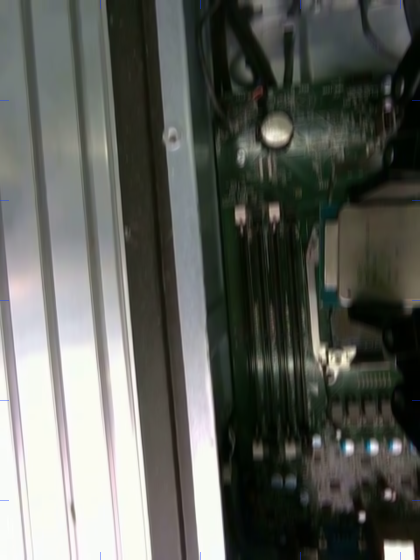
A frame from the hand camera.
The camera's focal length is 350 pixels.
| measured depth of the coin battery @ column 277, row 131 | 8.6 in |
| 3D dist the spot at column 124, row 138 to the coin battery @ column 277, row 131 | 6.4 in |
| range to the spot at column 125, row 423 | 10.7 in |
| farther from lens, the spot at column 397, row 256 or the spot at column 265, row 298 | the spot at column 265, row 298 |
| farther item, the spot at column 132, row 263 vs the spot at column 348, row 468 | the spot at column 348, row 468 |
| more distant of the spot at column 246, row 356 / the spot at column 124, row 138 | the spot at column 246, row 356 |
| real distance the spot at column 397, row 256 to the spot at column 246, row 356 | 4.8 in |
